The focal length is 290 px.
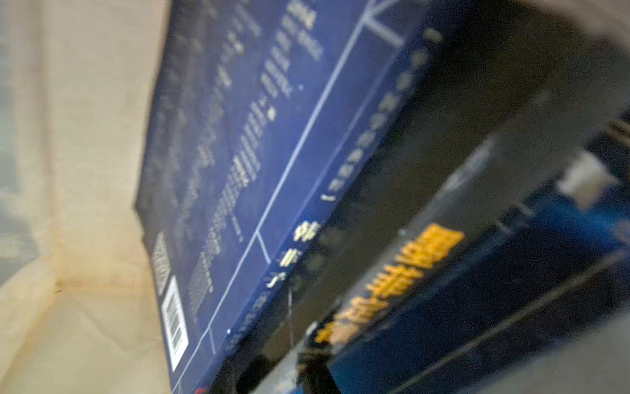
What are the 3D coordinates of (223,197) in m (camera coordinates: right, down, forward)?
(-0.025, 0.000, 0.077)

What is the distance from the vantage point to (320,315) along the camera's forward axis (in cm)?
6.3

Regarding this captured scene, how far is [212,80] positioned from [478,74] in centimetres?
6.7

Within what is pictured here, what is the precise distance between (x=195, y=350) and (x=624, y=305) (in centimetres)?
11.0

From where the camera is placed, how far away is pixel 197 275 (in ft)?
0.293

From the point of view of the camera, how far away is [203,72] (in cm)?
8.8

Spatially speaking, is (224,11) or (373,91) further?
(224,11)

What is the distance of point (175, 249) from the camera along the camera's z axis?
106 mm

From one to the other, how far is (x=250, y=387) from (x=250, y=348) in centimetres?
1.0

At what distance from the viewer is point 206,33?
0.285 ft

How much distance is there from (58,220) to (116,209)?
0.035m

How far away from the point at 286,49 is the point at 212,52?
0.127ft

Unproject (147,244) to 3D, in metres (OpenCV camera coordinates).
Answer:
(-0.080, 0.021, 0.129)

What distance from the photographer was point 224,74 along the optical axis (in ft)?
0.251

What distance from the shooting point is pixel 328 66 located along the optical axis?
1.97 inches

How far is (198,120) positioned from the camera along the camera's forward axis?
9.2cm

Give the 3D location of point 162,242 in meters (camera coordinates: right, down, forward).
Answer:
(-0.066, 0.018, 0.119)

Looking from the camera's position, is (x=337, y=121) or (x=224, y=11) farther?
(x=224, y=11)

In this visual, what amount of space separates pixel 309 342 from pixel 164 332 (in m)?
0.078

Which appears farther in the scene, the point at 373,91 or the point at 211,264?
the point at 211,264

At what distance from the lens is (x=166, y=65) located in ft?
0.371
